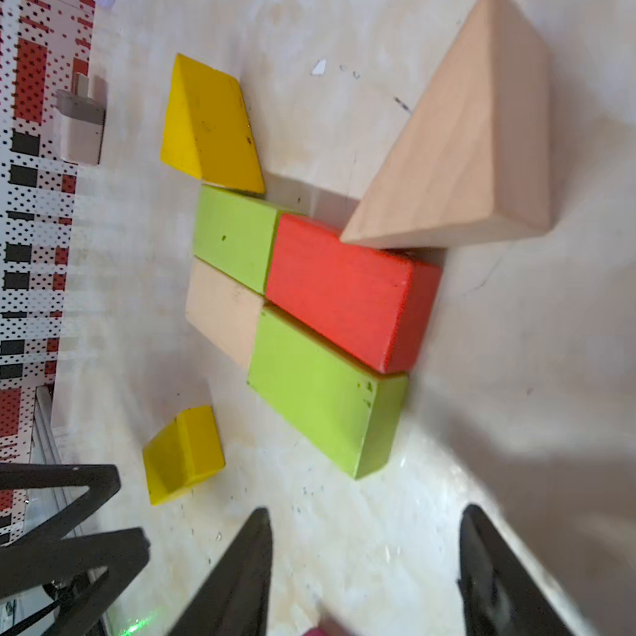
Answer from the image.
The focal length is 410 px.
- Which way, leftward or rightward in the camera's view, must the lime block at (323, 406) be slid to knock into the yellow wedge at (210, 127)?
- leftward
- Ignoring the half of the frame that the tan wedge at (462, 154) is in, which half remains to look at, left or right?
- left
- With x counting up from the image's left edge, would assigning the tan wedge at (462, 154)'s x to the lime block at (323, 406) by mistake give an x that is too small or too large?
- too large
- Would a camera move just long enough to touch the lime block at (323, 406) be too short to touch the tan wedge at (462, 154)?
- no
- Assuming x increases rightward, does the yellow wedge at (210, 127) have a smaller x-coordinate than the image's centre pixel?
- yes
